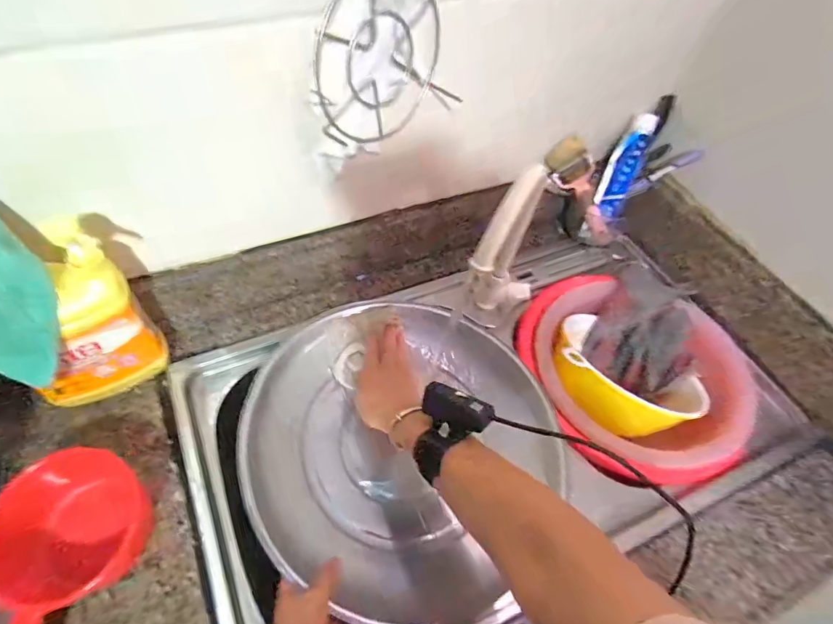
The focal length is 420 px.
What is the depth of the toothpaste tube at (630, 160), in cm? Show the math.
Opposite edges: (649, 112), (601, 218)
Physical size ≈ 18.3 cm
Size in pixels = sqrt((649 - 601)^2 + (218 - 112)^2) = 116 px
Depth = focal length * physical size / size in pixels = 420 * 18.3 / 116 = 66.3 cm
